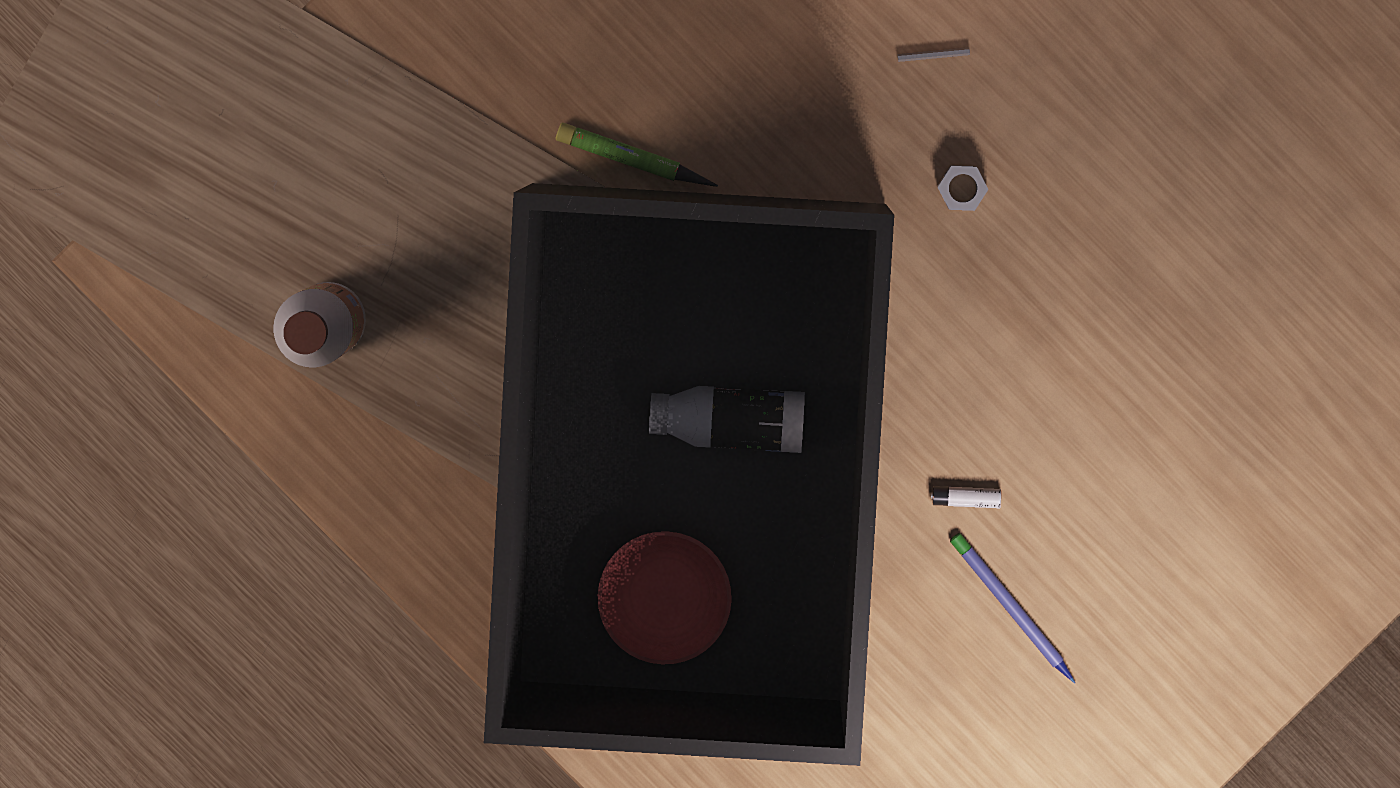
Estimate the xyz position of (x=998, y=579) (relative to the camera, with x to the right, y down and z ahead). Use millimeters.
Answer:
(220, 137, 3061)

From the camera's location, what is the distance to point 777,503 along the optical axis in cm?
305.9

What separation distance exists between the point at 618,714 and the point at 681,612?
0.468 feet

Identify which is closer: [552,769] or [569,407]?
[569,407]

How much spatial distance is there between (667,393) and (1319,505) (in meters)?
0.488

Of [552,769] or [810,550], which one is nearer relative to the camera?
[810,550]

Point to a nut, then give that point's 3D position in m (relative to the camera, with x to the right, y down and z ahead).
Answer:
[974,199], at (0.200, -0.142, 3.028)

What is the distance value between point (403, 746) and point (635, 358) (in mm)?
815

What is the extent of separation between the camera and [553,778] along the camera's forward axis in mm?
3757

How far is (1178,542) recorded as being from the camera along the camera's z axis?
10.046 ft

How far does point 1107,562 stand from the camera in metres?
3.064

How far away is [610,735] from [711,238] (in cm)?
40.3

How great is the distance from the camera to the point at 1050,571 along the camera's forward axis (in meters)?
3.066

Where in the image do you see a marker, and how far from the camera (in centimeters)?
(628,155), 303.3 centimeters

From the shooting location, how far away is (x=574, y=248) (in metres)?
3.047

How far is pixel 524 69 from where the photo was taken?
3043mm

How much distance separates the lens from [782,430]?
3011mm

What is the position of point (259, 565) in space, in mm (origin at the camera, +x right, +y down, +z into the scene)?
(-398, 155, 3747)

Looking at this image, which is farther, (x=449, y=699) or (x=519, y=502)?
(x=449, y=699)
